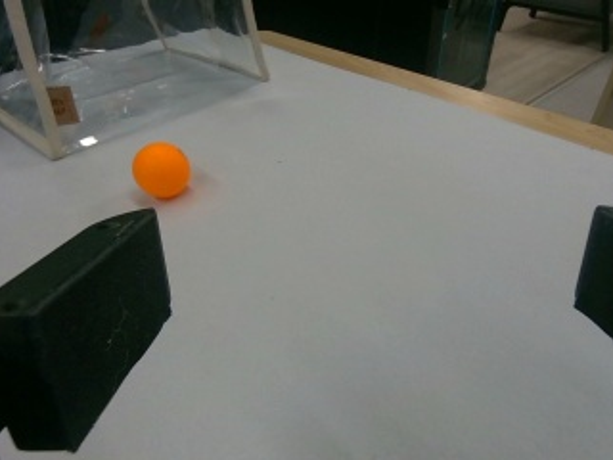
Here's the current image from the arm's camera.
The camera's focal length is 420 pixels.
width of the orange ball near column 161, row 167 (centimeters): 4
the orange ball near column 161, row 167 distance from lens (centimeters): 29
